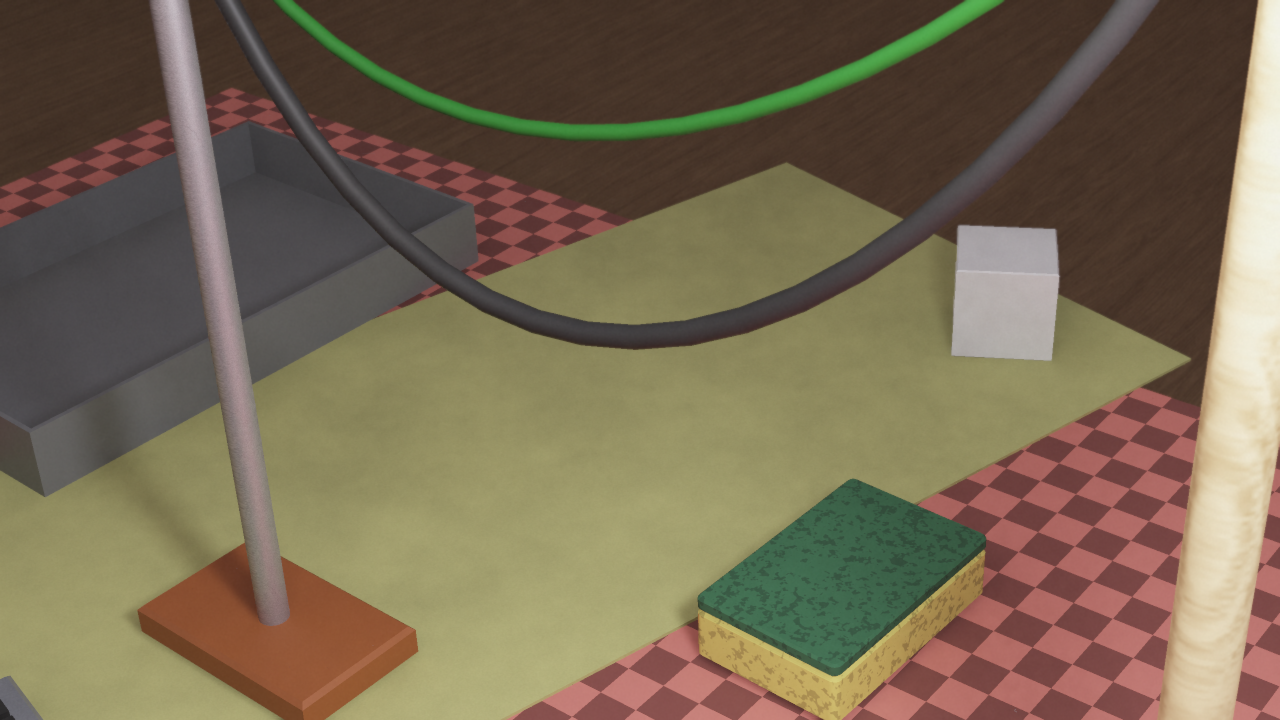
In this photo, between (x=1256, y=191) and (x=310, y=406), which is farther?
(x=310, y=406)

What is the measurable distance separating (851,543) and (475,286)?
0.242 metres

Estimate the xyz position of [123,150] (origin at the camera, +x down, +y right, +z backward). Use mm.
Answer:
(-131, -322, -1177)

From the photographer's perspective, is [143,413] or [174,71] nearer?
[174,71]

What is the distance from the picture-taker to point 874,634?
2.310ft

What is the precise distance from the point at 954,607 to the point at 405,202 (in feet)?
1.424

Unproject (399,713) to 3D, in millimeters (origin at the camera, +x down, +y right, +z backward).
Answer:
(135, -92, -719)

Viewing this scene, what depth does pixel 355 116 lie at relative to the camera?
9.526 feet

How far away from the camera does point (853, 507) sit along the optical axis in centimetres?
77.3

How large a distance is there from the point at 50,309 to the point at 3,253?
0.047m

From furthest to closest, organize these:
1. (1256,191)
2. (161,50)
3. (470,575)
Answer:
1. (470,575)
2. (161,50)
3. (1256,191)

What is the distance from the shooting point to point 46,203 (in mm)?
1115

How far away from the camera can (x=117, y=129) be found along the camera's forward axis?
289.3 cm

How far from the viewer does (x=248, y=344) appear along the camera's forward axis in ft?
3.013

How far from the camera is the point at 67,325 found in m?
0.980

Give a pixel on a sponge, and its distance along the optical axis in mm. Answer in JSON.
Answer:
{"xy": [841, 598], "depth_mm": 722}

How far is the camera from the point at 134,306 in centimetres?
99.5

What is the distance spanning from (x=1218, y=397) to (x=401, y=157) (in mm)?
802
